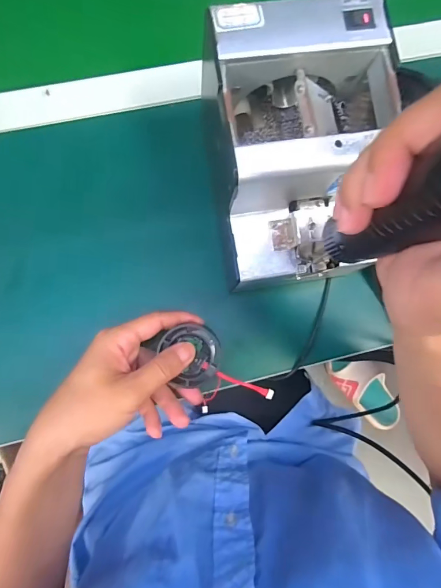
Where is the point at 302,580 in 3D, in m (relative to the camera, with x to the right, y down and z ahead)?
(0.053, 0.187, 0.244)

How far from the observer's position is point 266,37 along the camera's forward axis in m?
0.25

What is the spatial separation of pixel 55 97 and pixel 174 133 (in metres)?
0.13

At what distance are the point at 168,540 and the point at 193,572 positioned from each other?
0.125 feet

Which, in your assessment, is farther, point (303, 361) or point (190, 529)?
point (303, 361)

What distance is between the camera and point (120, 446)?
45.7 cm

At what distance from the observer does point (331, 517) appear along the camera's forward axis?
29.8 cm

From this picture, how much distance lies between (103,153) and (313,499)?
393mm

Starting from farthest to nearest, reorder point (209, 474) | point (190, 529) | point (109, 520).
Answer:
point (109, 520) > point (209, 474) > point (190, 529)

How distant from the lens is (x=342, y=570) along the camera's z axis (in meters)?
0.24

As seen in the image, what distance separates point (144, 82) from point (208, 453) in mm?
395

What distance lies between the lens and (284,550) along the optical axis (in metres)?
0.27

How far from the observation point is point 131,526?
1.200ft

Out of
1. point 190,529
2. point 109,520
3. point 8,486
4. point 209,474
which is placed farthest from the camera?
point 109,520

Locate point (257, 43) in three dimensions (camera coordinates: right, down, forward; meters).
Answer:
(0.025, -0.168, 0.252)

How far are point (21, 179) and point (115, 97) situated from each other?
0.13 m

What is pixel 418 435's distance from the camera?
29.7 cm

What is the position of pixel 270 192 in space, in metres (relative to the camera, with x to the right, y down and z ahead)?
(0.040, -0.082, 0.300)

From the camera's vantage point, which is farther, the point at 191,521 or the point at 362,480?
the point at 362,480

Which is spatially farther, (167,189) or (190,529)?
(167,189)

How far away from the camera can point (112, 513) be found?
0.40 m

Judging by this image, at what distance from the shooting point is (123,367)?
297 mm

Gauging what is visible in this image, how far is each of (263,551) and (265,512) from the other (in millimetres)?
45
